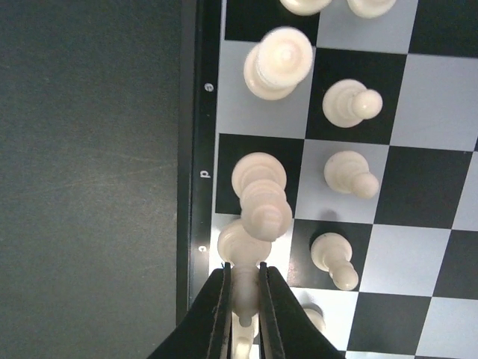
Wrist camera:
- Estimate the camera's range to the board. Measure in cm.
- Around 12.5 cm.
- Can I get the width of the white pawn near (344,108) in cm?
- Around 1.6 cm.
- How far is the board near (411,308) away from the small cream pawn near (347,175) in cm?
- Around 7.4 cm.
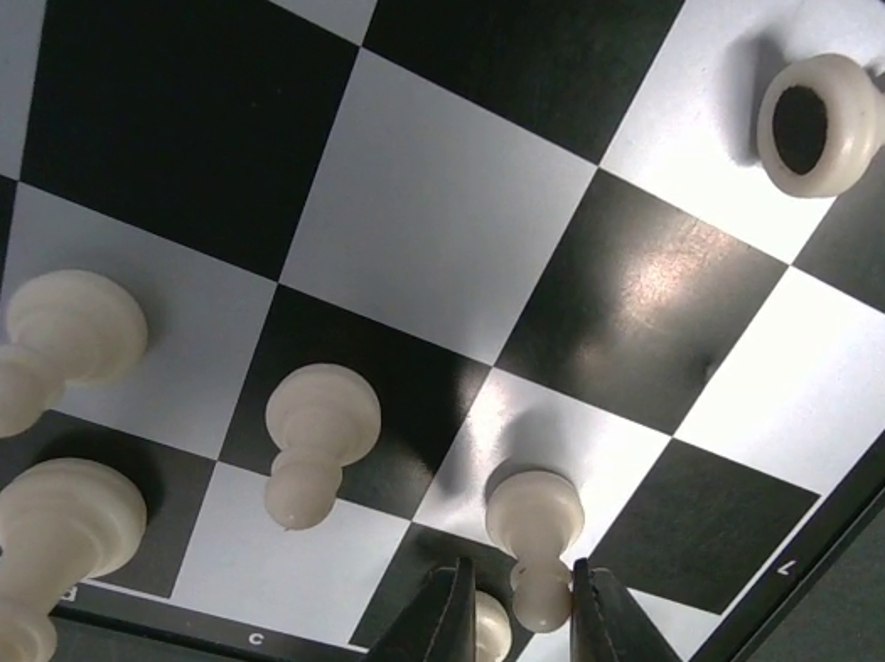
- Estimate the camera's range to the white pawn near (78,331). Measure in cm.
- Around 8.2 cm.
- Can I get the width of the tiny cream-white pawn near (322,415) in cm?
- Around 1.3 cm.
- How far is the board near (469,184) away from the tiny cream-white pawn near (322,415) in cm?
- Around 3.6 cm.
